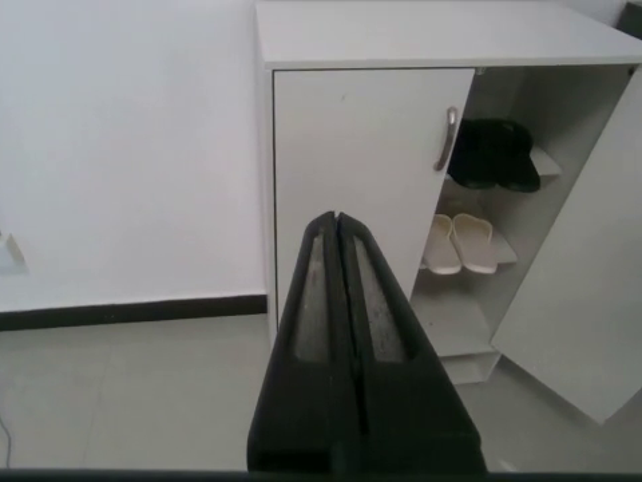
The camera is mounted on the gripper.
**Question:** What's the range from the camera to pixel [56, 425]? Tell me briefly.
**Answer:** The camera sees pixel [56, 425] at a depth of 1.065 meters.

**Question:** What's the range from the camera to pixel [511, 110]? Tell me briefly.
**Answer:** The camera sees pixel [511, 110] at a depth of 1.021 meters.

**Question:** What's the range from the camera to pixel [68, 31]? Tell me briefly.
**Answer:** The camera sees pixel [68, 31] at a depth of 0.769 meters.

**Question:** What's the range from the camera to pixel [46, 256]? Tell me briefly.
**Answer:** The camera sees pixel [46, 256] at a depth of 1.087 meters.

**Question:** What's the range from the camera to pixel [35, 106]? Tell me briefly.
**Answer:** The camera sees pixel [35, 106] at a depth of 0.841 meters.

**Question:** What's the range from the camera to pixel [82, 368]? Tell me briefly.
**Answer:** The camera sees pixel [82, 368] at a depth of 1.167 meters.

